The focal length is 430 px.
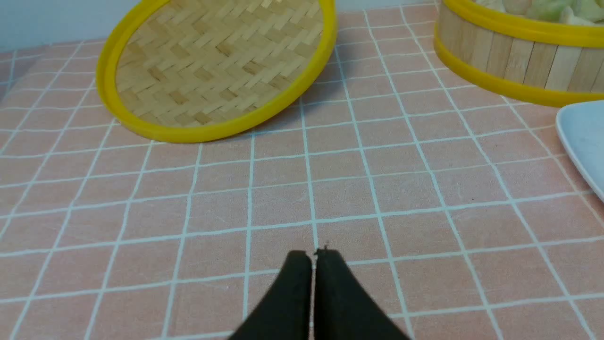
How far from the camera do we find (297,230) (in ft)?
0.99

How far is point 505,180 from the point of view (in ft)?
1.05

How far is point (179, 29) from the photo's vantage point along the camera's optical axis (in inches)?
17.50

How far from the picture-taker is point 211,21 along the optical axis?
45.6 centimetres

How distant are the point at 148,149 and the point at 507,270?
305 millimetres

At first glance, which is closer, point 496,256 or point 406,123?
point 496,256

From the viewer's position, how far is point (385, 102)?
0.41 m

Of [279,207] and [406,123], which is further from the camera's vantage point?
[406,123]

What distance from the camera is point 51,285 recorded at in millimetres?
285

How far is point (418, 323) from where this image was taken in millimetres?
244

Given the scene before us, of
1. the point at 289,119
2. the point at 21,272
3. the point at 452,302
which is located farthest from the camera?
the point at 289,119

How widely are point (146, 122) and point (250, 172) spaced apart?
0.383ft

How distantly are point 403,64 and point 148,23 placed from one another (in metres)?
0.27

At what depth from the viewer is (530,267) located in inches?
10.41

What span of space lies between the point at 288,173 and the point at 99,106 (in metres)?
0.24

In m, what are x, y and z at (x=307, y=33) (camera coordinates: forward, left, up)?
(0.431, -0.004, 0.143)

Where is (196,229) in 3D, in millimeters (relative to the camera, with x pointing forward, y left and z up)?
(311, 78, -40)
